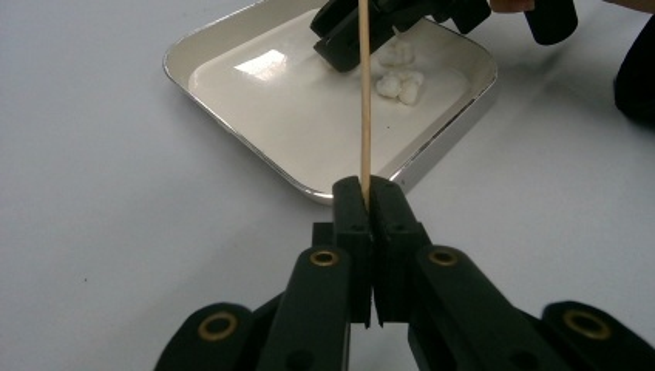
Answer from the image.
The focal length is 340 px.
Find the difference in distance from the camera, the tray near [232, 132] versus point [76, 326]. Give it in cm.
By about 3.4 centimeters.
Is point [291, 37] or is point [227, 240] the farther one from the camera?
Point [291, 37], it's more distant.
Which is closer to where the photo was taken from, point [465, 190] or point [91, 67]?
Point [465, 190] is nearer.
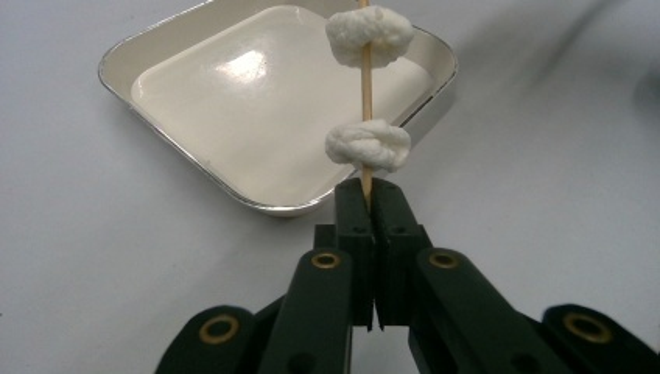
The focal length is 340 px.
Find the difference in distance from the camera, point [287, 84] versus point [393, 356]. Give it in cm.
By about 7.6 centimeters.
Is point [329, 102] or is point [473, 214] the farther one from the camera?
Point [329, 102], it's more distant.
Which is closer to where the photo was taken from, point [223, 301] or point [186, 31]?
Point [223, 301] is nearer.
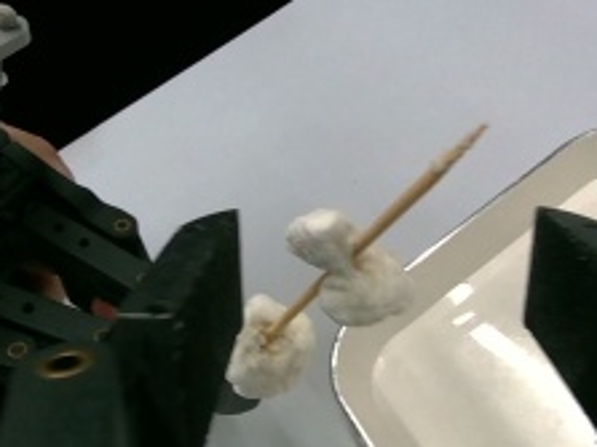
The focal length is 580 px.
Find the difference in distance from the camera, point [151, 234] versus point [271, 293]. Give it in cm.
By about 7.8 centimeters.
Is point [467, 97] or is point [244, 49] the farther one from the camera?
Point [244, 49], it's more distant.
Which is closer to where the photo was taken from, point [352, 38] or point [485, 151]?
Point [485, 151] is nearer.
